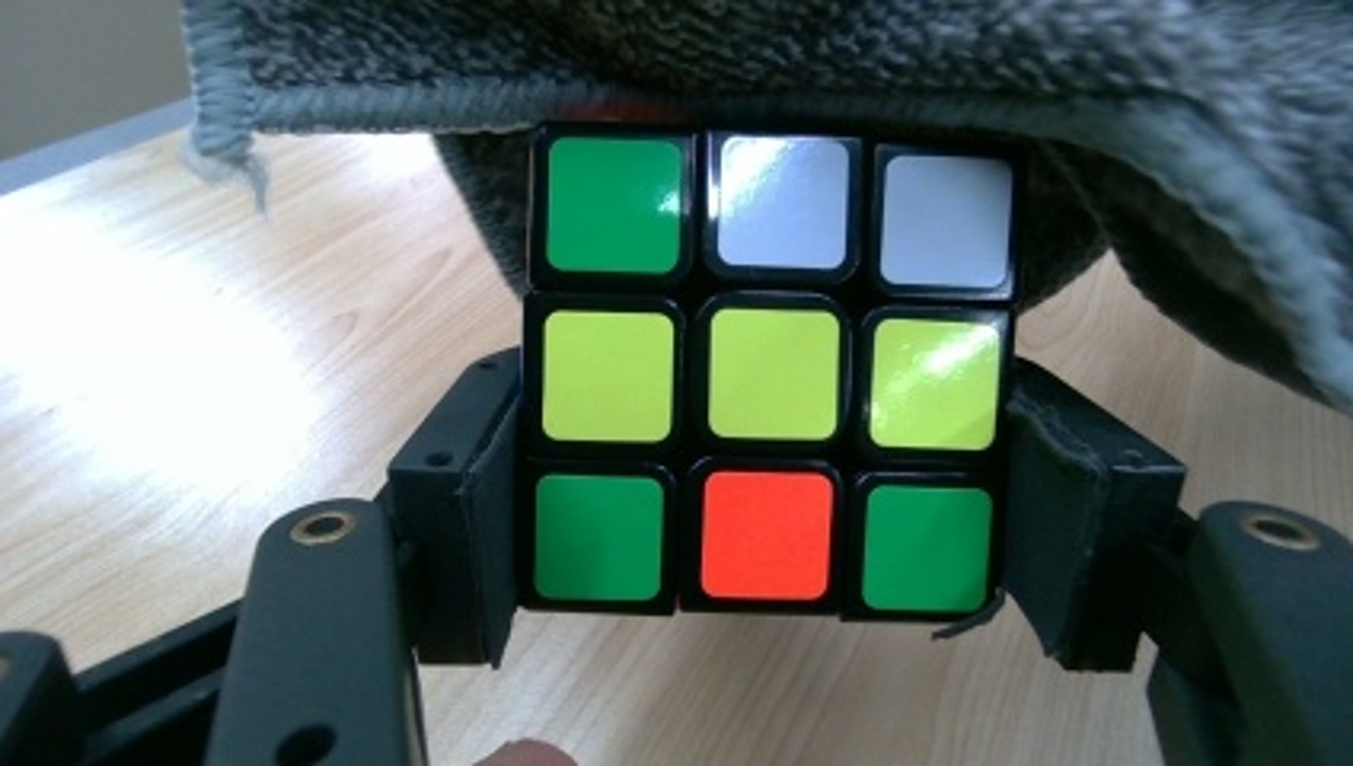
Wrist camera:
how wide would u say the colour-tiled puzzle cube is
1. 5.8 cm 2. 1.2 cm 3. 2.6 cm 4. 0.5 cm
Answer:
1
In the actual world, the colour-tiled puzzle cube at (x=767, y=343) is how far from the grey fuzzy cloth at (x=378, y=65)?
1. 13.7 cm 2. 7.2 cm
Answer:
2
